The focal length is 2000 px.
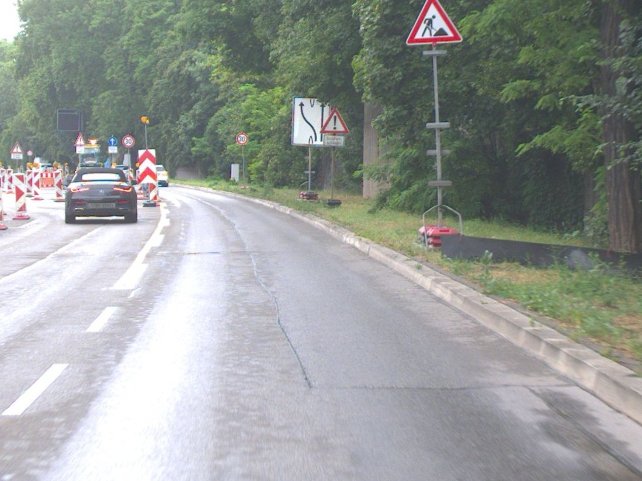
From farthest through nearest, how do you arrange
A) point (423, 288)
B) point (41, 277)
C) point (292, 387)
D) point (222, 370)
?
point (41, 277) → point (423, 288) → point (222, 370) → point (292, 387)

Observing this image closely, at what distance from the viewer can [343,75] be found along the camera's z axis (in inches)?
2518

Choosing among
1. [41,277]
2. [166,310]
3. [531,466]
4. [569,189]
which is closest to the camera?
[531,466]

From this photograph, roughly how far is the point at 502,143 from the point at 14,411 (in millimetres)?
33690

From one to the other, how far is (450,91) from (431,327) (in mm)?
20579

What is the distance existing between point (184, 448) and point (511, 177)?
3612cm

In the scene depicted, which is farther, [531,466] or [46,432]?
[46,432]

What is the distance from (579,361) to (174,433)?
12.7ft

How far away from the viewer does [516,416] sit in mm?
12268

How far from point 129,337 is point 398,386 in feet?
13.8

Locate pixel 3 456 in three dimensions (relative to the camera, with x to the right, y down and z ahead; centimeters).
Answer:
(-167, 113, 1055)

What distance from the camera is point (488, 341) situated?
17.2 m

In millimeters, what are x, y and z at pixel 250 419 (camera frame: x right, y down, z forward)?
(-426, 1084, 12214)

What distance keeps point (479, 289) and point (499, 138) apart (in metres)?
24.2

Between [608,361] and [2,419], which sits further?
[608,361]

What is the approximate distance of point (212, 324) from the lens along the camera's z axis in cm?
1903

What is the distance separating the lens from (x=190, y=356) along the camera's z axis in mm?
16340

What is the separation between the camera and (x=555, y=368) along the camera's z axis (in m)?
15.2

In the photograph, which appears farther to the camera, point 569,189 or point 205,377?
point 569,189

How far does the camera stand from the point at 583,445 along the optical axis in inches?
433

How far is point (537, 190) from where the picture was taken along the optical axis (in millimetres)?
45698

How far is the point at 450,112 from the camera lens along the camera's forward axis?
39.0 meters

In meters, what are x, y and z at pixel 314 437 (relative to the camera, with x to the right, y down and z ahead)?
(-0.04, 1.12, 11.46)
